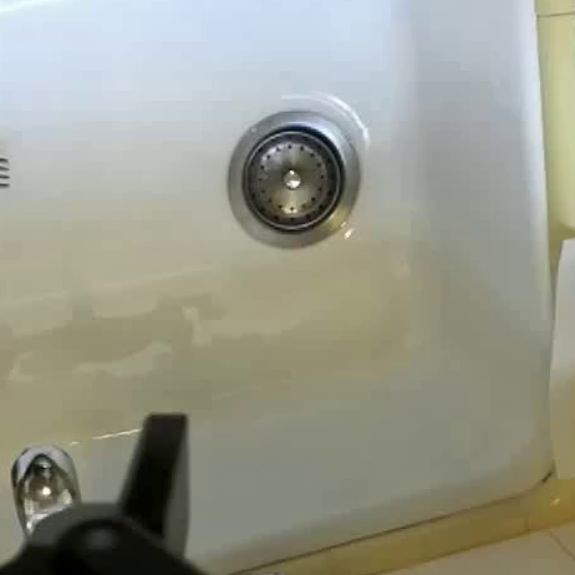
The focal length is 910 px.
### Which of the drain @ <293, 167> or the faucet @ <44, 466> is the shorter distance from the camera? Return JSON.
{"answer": "faucet"}

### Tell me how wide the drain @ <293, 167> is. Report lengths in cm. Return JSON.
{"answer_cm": 10.9}

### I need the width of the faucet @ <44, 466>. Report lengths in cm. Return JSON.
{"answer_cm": 2.7}

